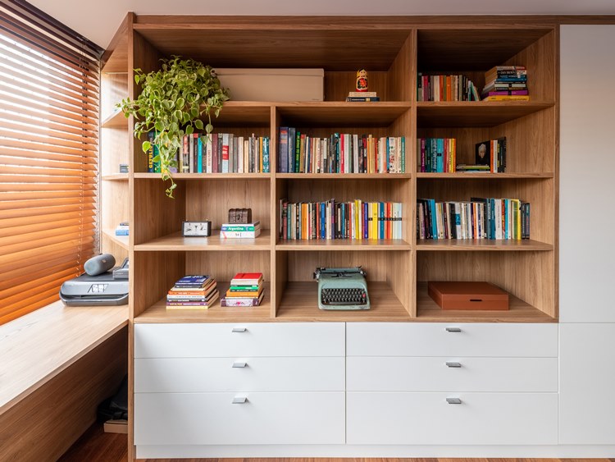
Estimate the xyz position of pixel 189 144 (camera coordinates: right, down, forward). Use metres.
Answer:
(-0.62, -0.46, 2.03)

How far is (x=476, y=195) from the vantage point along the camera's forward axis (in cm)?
246

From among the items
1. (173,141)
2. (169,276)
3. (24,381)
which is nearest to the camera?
(24,381)

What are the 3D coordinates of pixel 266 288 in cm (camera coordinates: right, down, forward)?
(-25, 35, 237)

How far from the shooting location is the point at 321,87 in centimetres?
212

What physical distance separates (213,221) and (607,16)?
7.76ft

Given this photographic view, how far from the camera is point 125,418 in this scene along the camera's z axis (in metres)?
2.21

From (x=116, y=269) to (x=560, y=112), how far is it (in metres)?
2.53

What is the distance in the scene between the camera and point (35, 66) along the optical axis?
2.05 meters

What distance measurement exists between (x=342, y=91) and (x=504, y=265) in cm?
147

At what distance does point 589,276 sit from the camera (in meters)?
1.92

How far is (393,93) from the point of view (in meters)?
2.34

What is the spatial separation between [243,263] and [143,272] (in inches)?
25.4

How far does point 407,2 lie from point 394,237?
1.16 meters

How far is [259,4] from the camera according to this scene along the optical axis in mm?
1806

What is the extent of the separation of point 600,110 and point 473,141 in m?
0.66

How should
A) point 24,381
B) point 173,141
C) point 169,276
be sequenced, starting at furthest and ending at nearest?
point 169,276 → point 173,141 → point 24,381

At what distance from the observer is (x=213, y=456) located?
1.97 meters

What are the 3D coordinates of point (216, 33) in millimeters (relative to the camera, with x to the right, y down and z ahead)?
(-454, -981, 1913)

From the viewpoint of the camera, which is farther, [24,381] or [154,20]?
[154,20]

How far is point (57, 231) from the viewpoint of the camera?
7.25ft

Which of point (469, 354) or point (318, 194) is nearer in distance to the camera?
point (469, 354)
